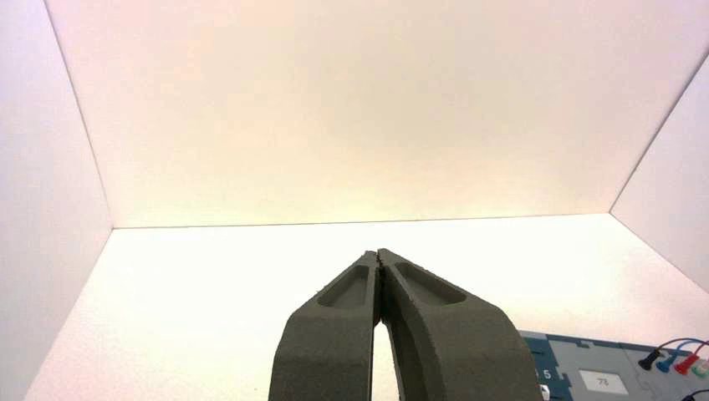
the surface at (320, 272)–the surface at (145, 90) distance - 398 mm
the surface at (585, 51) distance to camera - 656 mm
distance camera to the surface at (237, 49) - 542 mm
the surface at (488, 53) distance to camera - 624 mm
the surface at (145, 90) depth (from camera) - 548 mm
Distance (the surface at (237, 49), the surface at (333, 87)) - 158 mm
